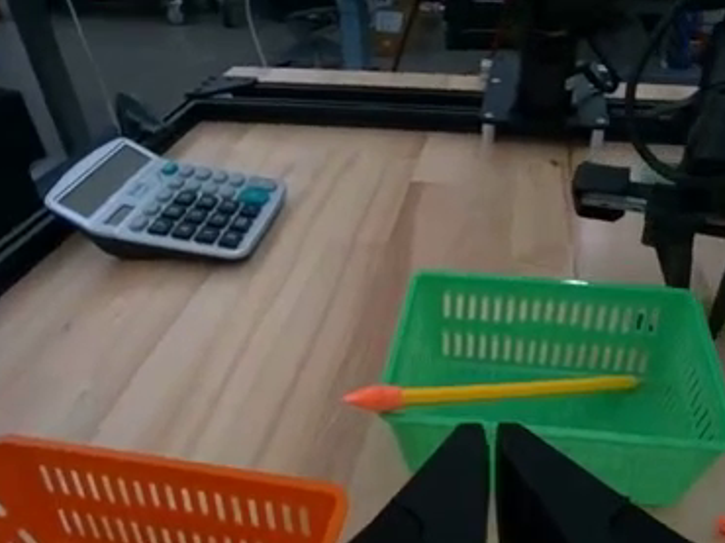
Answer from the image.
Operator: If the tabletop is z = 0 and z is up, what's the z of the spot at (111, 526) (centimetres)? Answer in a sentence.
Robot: Relative to the tabletop, the height of the spot at (111, 526) is 1.9 centimetres.
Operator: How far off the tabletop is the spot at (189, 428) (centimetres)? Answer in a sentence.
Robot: Measured up from the tabletop, the spot at (189, 428) is at 0.0 centimetres.
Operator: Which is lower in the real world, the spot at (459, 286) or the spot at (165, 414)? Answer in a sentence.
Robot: Of the spot at (459, 286) and the spot at (165, 414), the spot at (165, 414) is lower.
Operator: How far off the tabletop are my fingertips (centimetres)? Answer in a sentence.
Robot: To bring its tips level with the tabletop, the hand must descend 16.4 centimetres.
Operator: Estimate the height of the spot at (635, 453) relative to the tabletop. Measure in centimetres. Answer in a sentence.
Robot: Relative to the tabletop, the height of the spot at (635, 453) is 4.6 centimetres.
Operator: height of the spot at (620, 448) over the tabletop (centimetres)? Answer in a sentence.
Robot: The spot at (620, 448) is 4.8 centimetres above the tabletop.
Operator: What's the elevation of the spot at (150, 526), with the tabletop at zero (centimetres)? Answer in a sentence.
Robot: Measured up from the tabletop, the spot at (150, 526) is at 2.3 centimetres.
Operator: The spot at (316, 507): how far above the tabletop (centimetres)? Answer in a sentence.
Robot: Relative to the tabletop, the height of the spot at (316, 507) is 4.9 centimetres.
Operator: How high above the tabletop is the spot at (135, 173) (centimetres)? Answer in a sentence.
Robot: Relative to the tabletop, the height of the spot at (135, 173) is 3.1 centimetres.
